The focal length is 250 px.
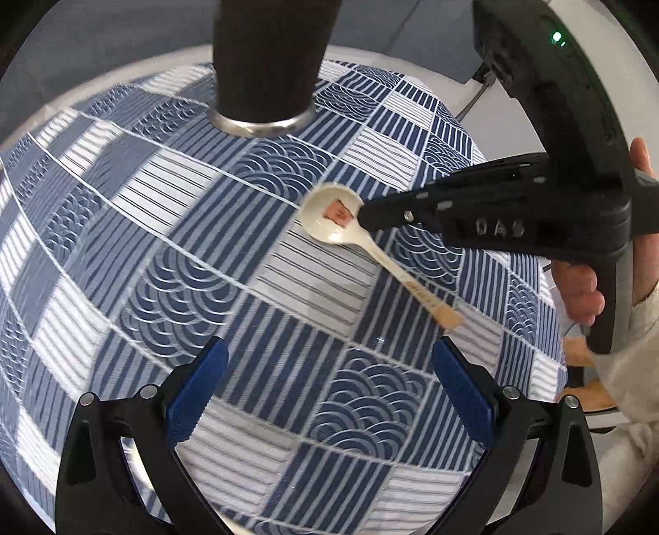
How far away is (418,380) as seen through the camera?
178 mm

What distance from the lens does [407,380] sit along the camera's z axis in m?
0.176

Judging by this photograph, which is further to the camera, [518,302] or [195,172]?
[518,302]

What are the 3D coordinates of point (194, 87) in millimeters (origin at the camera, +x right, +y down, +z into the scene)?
(-167, -230, 226)

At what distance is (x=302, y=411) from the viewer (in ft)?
0.493

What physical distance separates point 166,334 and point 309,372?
101 mm

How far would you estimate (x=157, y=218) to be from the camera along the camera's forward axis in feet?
0.543

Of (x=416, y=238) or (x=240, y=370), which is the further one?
(x=416, y=238)

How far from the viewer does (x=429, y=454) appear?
0.156 meters

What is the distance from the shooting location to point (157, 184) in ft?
0.572

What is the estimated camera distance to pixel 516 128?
0.414m

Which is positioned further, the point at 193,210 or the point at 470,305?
the point at 470,305

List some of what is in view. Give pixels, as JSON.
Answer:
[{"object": "spoon", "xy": [330, 214]}]

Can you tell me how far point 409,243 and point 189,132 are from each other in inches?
9.53

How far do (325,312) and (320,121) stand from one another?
0.207m

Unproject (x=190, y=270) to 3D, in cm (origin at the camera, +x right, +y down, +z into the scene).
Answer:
(-9.6, 0.0, 16.1)

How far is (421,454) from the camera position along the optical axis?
155mm

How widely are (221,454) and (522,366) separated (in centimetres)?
30.8
